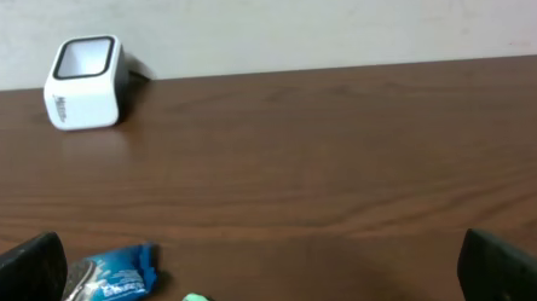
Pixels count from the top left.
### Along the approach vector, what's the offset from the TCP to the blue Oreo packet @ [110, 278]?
0.126 meters

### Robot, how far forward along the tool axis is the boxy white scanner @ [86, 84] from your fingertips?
0.386 meters

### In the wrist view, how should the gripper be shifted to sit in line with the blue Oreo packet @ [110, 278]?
left: 0.100 meters, down: 0.134 meters

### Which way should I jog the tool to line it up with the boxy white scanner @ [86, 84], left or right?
left

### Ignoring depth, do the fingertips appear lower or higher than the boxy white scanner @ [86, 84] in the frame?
lower

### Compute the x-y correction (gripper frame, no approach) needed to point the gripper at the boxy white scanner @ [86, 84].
left: 0.212 meters, down: 0.083 meters

